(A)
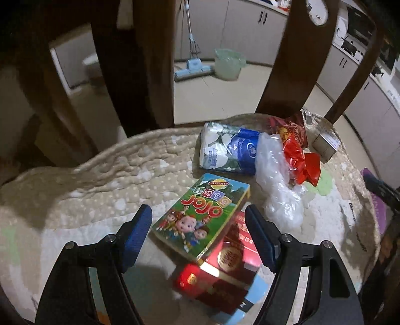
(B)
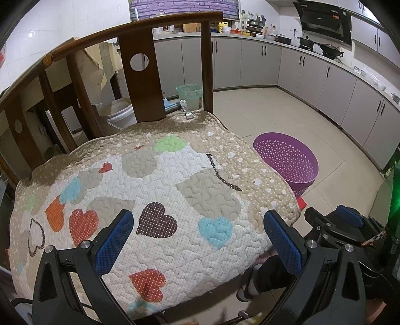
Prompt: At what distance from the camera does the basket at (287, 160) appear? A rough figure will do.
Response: 47 cm

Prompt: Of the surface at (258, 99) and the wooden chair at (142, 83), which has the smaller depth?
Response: the wooden chair at (142, 83)

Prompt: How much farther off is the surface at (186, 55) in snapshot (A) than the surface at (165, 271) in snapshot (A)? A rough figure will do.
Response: 99 cm

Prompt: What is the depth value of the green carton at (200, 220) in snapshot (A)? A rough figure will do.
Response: 12 cm

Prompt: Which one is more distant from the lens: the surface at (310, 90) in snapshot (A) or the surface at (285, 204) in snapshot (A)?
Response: the surface at (310, 90) in snapshot (A)

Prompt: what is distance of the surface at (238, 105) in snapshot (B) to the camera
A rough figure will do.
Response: 149 cm

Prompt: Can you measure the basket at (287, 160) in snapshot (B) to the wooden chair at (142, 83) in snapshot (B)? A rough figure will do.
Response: 52 cm

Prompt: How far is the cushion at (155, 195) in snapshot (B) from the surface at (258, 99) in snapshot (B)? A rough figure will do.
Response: 177 cm

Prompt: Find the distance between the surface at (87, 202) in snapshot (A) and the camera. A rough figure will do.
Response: 14 cm

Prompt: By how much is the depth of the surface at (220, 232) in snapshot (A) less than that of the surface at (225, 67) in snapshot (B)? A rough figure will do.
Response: 143 cm

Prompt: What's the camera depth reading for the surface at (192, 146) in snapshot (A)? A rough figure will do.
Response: 18 cm

